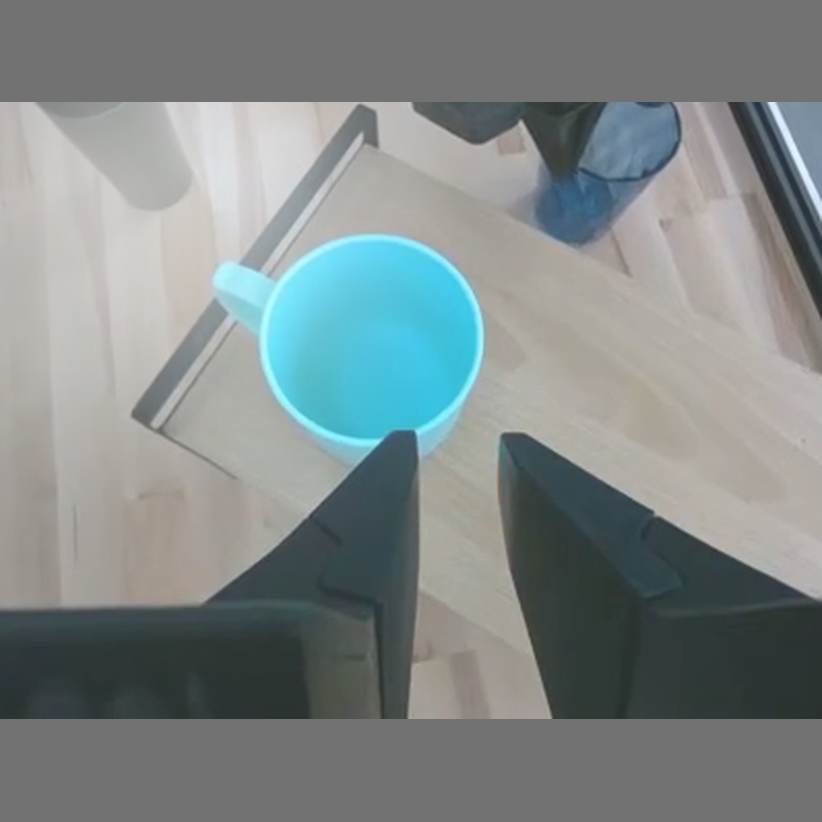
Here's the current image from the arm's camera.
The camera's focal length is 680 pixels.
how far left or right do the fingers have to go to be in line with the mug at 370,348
Left: 0.030 m
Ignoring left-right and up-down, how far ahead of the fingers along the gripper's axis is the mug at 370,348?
0.219 m
